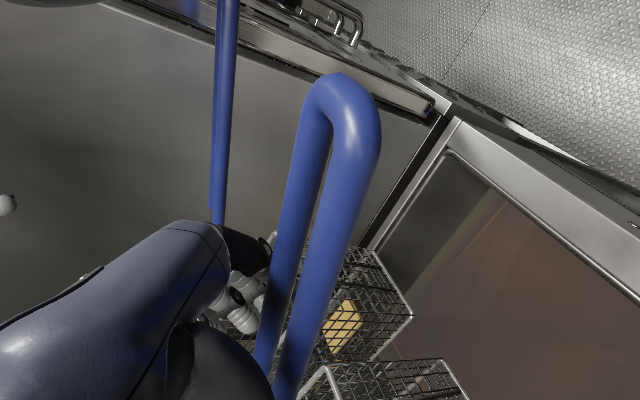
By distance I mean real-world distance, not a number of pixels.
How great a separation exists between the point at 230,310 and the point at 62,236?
0.394 metres

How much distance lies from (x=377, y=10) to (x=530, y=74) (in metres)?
1.370

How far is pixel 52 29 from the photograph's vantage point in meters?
0.328

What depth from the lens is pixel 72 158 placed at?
1.330 feet

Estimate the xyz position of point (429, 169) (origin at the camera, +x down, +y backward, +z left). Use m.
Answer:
(-0.052, -0.579, -0.185)

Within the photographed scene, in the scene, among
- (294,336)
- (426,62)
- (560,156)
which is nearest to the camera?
(294,336)

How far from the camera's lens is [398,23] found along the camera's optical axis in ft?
7.248

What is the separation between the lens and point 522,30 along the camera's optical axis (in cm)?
149.2

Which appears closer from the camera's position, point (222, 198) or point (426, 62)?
point (222, 198)

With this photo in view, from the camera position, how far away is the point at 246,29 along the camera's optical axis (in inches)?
15.38

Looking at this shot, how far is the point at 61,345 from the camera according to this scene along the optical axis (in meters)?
0.065

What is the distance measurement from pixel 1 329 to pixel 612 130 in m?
1.549

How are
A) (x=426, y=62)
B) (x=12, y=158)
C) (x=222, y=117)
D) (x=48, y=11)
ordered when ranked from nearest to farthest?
(x=222, y=117)
(x=48, y=11)
(x=12, y=158)
(x=426, y=62)

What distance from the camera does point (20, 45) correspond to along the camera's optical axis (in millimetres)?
327

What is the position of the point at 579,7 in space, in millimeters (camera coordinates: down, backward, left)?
(-738, -1312, -994)

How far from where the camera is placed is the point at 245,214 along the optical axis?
21.58 inches

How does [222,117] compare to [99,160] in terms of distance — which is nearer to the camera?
[222,117]

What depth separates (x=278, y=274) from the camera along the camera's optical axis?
14.2 centimetres

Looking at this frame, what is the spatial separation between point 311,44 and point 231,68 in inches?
8.13

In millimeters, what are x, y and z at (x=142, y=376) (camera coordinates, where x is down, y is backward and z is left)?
(37, -72, 37)

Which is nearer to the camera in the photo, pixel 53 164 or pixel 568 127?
pixel 53 164

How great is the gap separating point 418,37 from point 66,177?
207.2 centimetres

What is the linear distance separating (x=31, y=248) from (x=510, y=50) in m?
1.789
